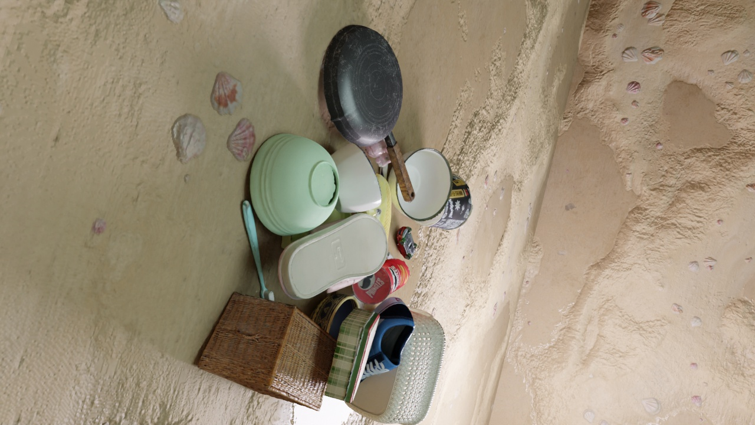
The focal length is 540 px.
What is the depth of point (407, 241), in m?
1.231
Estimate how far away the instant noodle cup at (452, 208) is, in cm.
125.8
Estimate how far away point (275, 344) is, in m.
0.737
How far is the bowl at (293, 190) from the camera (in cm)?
78.1
